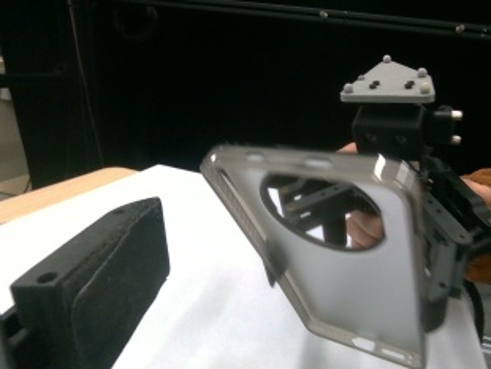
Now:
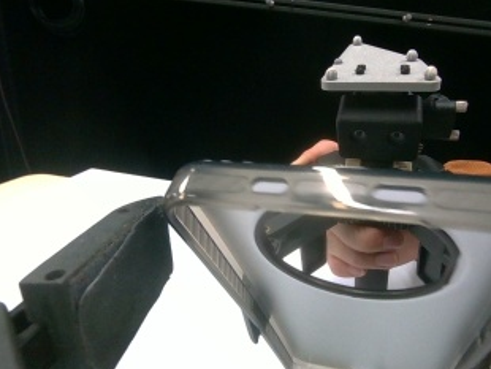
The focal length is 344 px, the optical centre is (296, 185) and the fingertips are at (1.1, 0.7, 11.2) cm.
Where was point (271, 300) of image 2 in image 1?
[286, 257]
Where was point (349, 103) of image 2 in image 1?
[364, 112]
